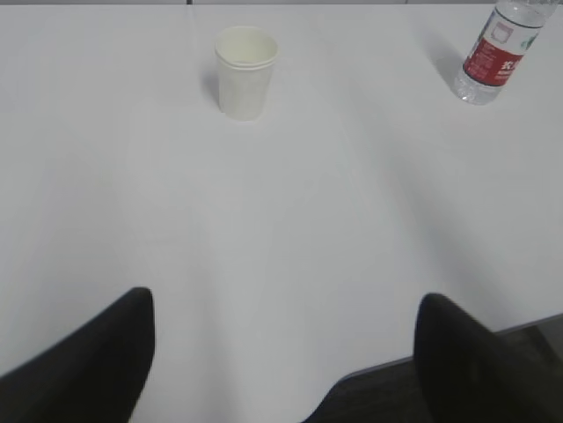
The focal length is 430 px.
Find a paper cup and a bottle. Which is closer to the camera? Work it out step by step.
Paper cup: at (247, 71), depth ~ 43.8 cm
Bottle: at (497, 53), depth ~ 51.6 cm
Depths: 43.8 < 51.6
Answer: paper cup
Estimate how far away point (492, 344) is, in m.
0.087
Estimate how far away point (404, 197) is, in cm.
46.2
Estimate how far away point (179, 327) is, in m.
0.345
